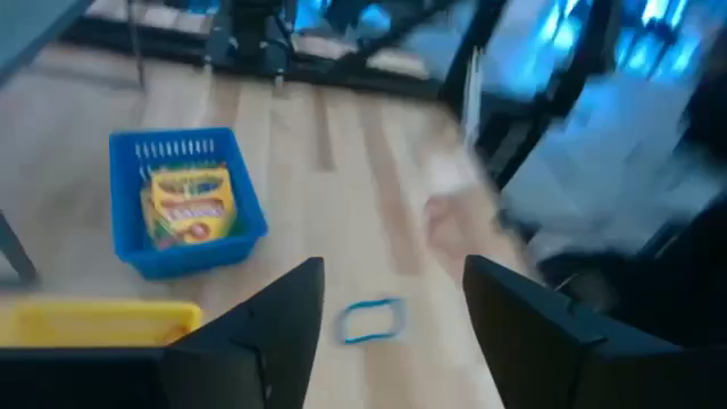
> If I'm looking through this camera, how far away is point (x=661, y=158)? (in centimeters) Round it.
Maybe 285 cm.
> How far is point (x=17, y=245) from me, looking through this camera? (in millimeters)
Its depth is about 266 mm.
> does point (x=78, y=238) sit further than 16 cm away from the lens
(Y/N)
Y
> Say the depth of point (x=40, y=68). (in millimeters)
Roughly 471 mm from the viewpoint.
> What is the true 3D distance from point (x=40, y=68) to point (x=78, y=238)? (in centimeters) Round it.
It comes to 30 cm.
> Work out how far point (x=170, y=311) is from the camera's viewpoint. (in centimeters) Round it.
Around 25 cm.
